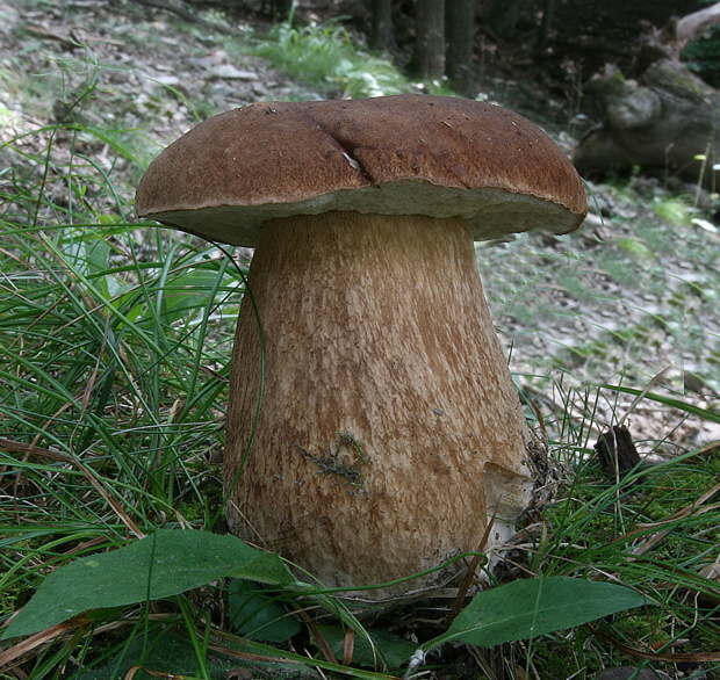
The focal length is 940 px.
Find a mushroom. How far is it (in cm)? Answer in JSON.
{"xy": [367, 322], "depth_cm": 32.7}
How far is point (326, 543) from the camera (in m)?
0.32
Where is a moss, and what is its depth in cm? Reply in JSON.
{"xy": [343, 460], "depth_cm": 31.6}
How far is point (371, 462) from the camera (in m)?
0.32
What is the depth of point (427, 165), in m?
0.29
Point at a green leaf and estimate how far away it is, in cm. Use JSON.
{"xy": [534, 609], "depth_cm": 27.0}
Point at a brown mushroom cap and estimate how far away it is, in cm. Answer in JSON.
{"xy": [362, 168], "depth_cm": 29.2}
